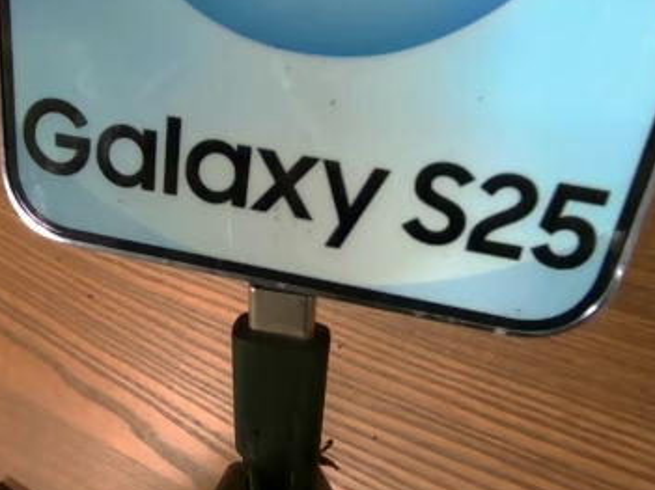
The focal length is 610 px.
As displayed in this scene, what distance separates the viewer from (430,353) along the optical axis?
0.320 meters

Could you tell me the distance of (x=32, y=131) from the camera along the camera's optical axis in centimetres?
6.7

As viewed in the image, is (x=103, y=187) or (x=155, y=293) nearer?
(x=103, y=187)

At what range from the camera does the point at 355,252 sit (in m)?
0.065

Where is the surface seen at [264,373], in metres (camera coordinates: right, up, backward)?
(-0.009, -0.018, -0.084)

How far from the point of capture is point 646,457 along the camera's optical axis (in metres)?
0.278

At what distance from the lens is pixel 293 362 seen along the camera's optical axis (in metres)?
0.082

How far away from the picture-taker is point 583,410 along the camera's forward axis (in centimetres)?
28.9

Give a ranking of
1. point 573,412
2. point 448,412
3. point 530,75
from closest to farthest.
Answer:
point 530,75 → point 573,412 → point 448,412

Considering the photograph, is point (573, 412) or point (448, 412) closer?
point (573, 412)

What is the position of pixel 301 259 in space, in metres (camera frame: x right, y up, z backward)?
(-0.003, -0.002, -0.066)

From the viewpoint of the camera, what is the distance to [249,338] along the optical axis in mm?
83

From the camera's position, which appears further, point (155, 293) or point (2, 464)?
point (2, 464)

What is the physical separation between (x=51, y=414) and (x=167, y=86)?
0.459m

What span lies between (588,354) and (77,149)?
27.3 centimetres

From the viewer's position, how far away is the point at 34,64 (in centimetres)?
6.5

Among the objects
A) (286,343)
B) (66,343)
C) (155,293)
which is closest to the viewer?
(286,343)

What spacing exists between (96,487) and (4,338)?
0.479 ft

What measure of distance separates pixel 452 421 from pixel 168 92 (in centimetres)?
28.5

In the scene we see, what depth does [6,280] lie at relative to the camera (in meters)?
0.469

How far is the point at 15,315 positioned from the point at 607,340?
0.419 metres

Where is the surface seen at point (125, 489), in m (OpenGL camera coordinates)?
(-0.144, -0.175, -0.415)

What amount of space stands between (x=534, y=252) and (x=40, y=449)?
494mm
